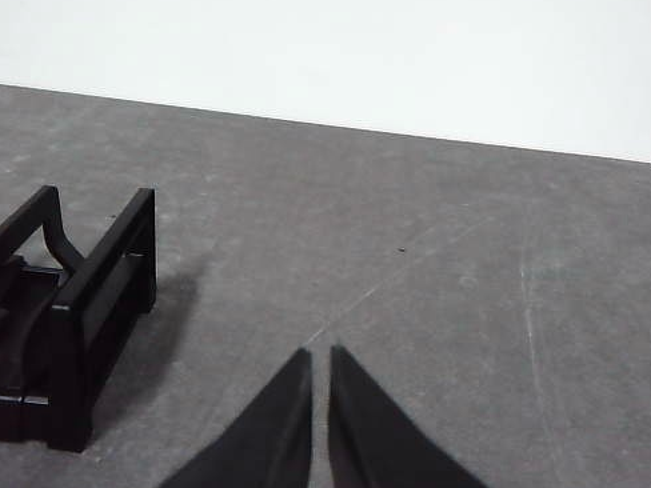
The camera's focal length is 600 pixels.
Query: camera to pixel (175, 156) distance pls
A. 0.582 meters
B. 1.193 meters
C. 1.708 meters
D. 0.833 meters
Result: A
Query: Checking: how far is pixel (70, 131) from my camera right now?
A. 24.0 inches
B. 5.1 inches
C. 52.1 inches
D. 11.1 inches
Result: A
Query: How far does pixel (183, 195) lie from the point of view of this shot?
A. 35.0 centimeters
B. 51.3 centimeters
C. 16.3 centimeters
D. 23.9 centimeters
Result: B
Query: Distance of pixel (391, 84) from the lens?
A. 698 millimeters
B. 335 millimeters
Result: A
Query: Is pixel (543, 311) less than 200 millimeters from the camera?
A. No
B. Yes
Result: A
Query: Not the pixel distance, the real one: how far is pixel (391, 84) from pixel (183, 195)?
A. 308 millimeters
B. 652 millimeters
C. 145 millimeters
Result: A
